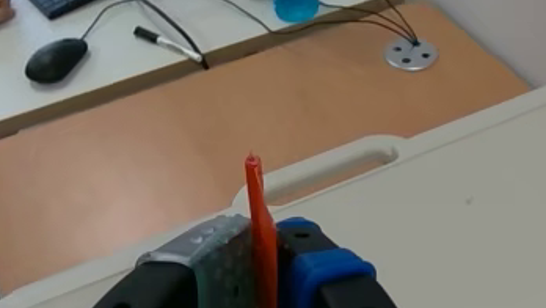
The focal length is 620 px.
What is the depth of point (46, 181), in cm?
75.4
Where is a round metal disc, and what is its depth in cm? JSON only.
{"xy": [405, 57], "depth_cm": 87.2}
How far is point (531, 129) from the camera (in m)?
0.452
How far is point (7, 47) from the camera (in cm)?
92.6
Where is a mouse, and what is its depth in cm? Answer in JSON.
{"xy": [50, 65], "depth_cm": 85.7}
